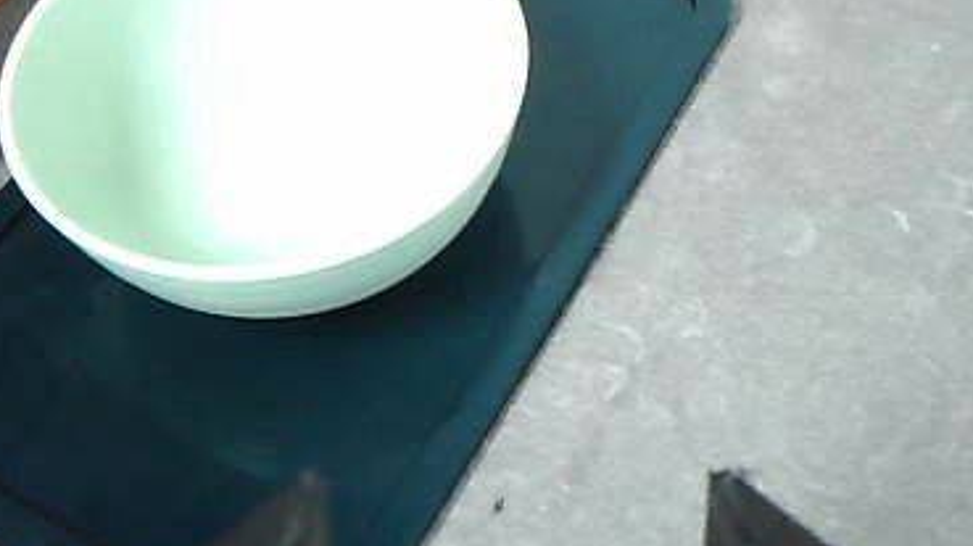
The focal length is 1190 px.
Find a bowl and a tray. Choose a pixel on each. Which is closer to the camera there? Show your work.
Bowl: pixel (262, 98), depth ≈ 35.8 cm
Tray: pixel (75, 418), depth ≈ 31.7 cm
Compare the depths: 31.7 < 35.8
Closer to the camera: tray
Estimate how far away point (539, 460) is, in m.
0.311
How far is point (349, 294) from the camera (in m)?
0.292
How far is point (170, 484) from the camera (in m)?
0.306
